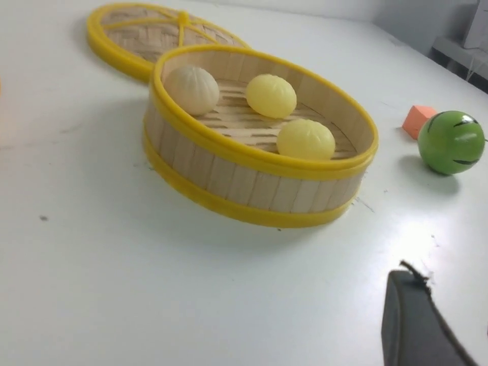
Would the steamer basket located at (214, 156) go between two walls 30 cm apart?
Yes.
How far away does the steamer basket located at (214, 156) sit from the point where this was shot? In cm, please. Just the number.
36.3
